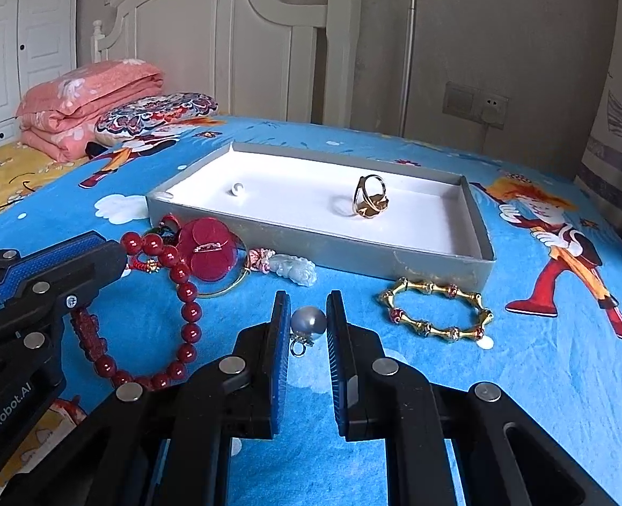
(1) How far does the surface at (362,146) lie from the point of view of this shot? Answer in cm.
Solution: 50.5 cm
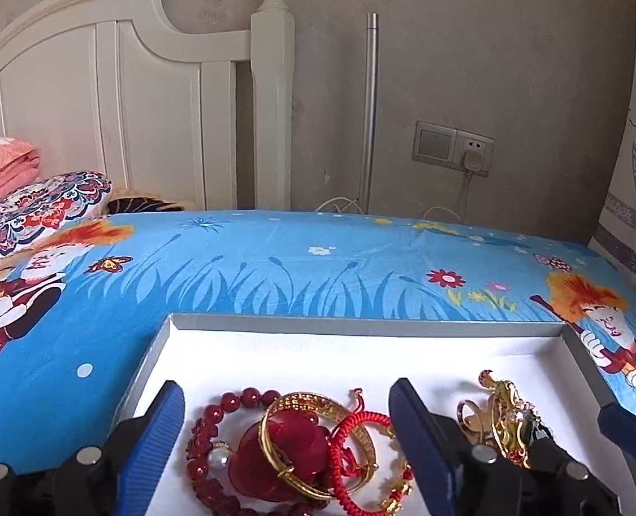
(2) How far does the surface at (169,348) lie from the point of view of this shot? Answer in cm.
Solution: 19.4 cm
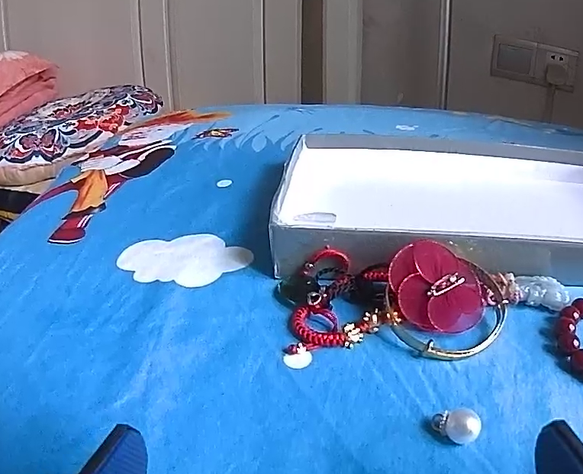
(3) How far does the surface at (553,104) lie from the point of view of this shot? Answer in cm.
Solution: 82.6 cm
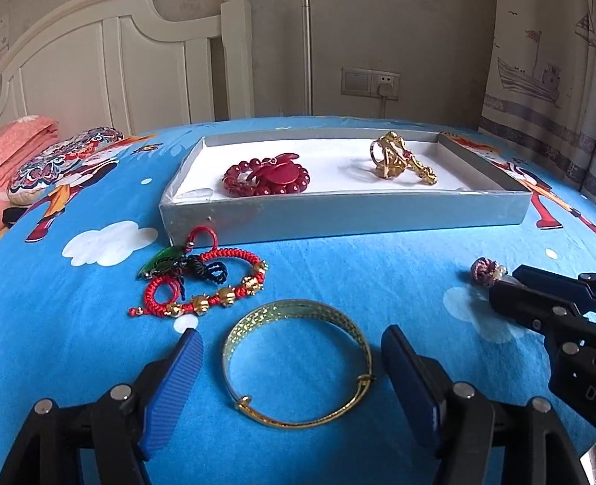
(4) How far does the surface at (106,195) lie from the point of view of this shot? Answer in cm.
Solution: 26.7 cm
